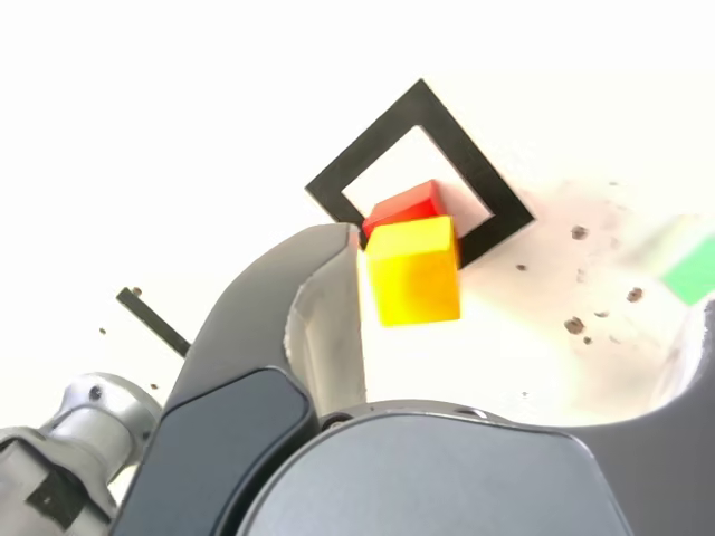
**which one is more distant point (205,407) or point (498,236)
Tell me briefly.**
Probably point (498,236).

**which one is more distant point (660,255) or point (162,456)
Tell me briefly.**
Probably point (660,255).

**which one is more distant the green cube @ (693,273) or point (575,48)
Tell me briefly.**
Probably the green cube @ (693,273).

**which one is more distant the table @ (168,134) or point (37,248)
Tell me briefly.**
Probably point (37,248).

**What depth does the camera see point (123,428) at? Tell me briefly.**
Around 389 millimetres.

